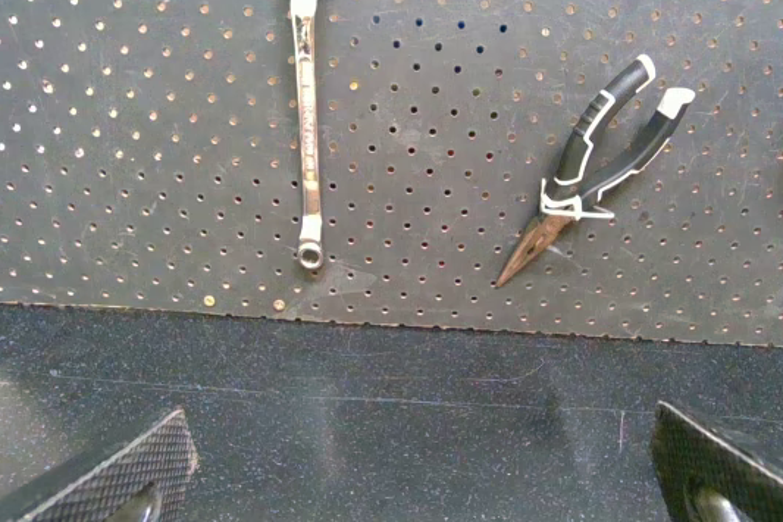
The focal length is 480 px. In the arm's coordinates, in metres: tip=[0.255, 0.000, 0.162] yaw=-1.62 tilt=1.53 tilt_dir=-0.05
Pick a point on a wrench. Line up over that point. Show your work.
Wrench: at (306, 133)
Going straight down, the gripper lands: below the picture
Gap right in the picture ≈ -0.081 m
Gap up in the picture ≈ 0.230 m
Picture right, in the arm's axes = (cos(yaw), sin(yaw)) = (cos(-1.62), sin(-1.62)) = (-0.049, -0.999)
Picture up, in the arm's axes = (-sin(yaw), cos(yaw)) = (0.999, -0.049)
Move = gap right * picture right + gap up * picture up = -0.081 * (-0.049, -0.999) + 0.230 * (0.999, -0.049) = (0.234, 0.070) m
New position = tip + move = (0.255, 0.000) + (0.234, 0.070) = (0.489, 0.070) m
Length of the move = sqrt(0.234^2 + 0.070^2) = 0.244 m
Lined up to begin with (within 0.02 m)? 0.244 >= 0.02, so no
